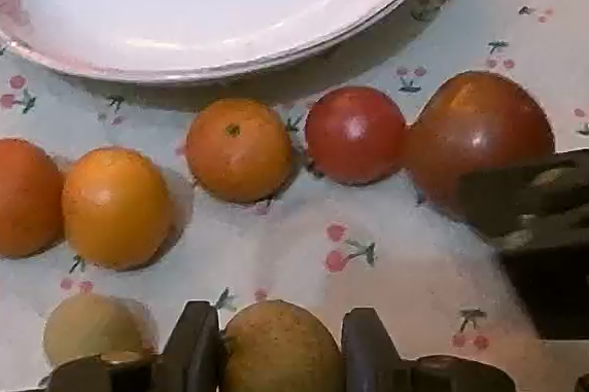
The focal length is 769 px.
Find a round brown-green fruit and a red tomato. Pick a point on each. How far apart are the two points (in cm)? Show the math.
Round brown-green fruit: at (280, 368), depth ≈ 14.1 cm
Red tomato: at (355, 134), depth ≈ 22.4 cm
Difference in the image plane ≈ 5.0 cm
Depth difference = 22.4 - 14.1 = 8.3 cm
Distance = √(difference in the image plane² + depth difference²) = √(5.0² + 8.3²) = 9.7 cm
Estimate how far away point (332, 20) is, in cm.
27.5
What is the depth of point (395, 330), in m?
0.204
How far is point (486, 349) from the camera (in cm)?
19.9
